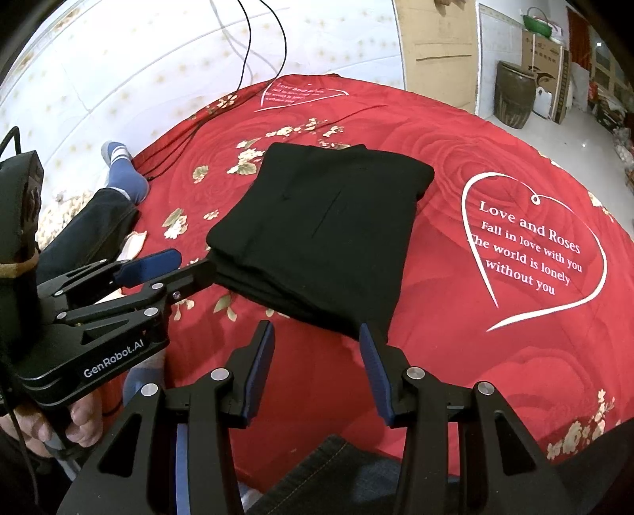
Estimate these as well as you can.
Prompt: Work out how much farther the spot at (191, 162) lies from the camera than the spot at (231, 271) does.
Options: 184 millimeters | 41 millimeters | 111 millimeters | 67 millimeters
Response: 184 millimeters

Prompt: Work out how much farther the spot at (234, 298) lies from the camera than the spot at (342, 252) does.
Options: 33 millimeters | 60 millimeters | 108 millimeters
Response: 33 millimeters

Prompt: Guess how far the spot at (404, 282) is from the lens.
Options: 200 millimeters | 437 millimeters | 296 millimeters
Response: 200 millimeters

